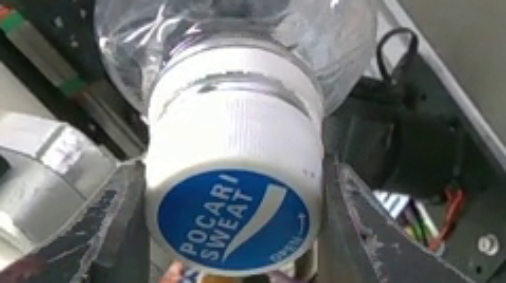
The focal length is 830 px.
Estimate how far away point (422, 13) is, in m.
0.690
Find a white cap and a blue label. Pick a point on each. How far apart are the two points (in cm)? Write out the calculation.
White cap: at (233, 110), depth: about 13.2 cm
Blue label: at (233, 220), depth: about 13.2 cm
Gap across the image: about 1.8 cm
Depth gap = 13.2 - 13.2 = 0.0 cm
Distance = sqrt(gap across the image^2 + depth gap^2) = sqrt(1.8^2 + 0.0^2) = 1.8 cm
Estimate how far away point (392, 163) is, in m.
0.569
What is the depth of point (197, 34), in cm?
15.0
